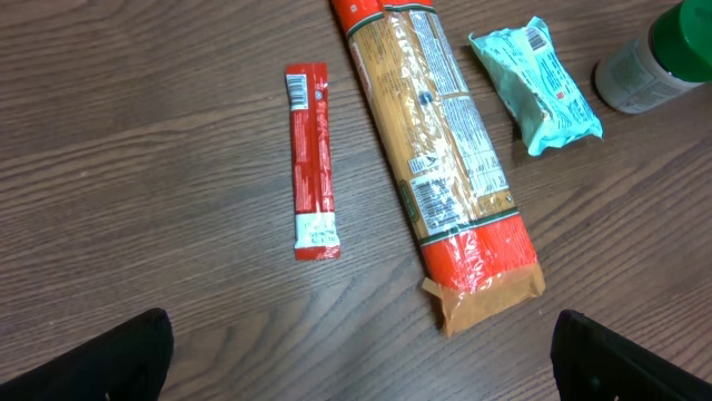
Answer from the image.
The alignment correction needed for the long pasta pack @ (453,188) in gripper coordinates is 72 millimeters to the right and 38 millimeters down.
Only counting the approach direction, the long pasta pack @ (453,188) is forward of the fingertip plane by 175 millimeters.
